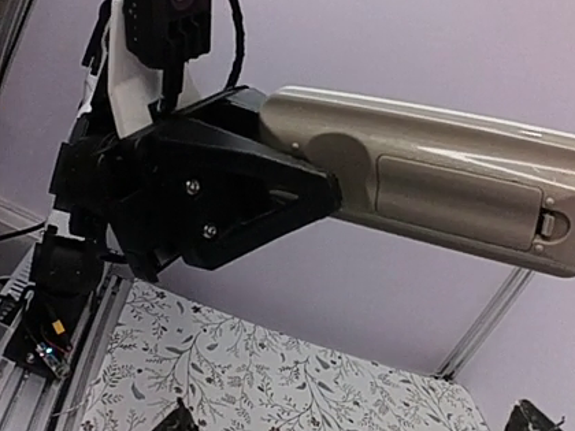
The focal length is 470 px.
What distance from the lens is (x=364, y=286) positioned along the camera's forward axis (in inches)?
33.84

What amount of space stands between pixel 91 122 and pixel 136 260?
4.99 inches

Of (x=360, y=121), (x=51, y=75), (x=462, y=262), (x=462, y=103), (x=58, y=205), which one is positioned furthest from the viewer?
(x=462, y=262)

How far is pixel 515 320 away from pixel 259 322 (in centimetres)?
51.4

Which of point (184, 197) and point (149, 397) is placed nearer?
point (184, 197)

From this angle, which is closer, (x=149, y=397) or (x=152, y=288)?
(x=149, y=397)

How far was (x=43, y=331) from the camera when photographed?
0.528m

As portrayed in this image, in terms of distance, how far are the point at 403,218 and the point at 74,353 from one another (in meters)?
0.536

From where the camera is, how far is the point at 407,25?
655mm

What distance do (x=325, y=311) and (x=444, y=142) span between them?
76.3 centimetres

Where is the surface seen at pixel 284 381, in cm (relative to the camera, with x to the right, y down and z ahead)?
(-0.9, 25.8, 69.9)

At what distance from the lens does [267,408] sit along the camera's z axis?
63.2 cm

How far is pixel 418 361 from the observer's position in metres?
0.962

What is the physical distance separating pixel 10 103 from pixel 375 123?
2.320 feet

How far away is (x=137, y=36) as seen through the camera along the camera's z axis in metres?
0.178

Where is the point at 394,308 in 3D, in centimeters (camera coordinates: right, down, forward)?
(20.9, 18.5, 89.0)

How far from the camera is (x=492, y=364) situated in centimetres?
86.7

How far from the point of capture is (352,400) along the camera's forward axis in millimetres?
726

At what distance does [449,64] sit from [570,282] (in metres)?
0.464

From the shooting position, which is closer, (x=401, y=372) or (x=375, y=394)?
(x=375, y=394)

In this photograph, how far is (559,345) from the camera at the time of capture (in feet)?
2.378

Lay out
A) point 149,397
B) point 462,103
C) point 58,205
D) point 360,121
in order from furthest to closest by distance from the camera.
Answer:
1. point 462,103
2. point 149,397
3. point 58,205
4. point 360,121

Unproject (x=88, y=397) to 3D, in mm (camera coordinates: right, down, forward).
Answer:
(-244, 218, 503)
